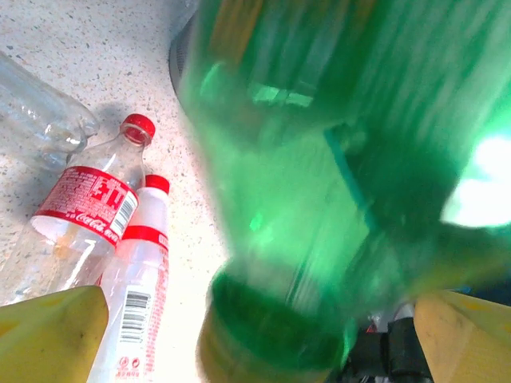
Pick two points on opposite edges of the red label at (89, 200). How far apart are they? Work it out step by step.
True span ≈ 4.4 cm
Opposite edges: (80, 225), (101, 171)
Apparent span = √((101 - 80)² + (225 - 171)²) = 58 px
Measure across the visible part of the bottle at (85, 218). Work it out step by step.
True span ≈ 5.8 cm
Opposite edges: (49, 194), (118, 240)
Apparent span = √((118 - 49)² + (240 - 194)²) = 83 px
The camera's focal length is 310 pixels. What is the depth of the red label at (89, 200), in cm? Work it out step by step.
Distance from the camera = focal length · true span / apparent span = 310 · 4.4 / 58 = 23.5 cm
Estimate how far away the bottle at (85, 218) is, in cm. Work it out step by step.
Distance from the camera = focal length · true span / apparent span = 310 · 5.8 / 83 = 21.7 cm
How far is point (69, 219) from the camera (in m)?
0.210
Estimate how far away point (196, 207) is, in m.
0.366
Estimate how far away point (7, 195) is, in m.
0.236
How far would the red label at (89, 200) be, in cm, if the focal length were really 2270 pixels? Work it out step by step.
Distance from the camera = focal length · true span / apparent span = 2270 · 4.4 / 58 = 172.2 cm
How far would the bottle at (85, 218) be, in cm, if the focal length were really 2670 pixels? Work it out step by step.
Distance from the camera = focal length · true span / apparent span = 2670 · 5.8 / 83 = 186.6 cm
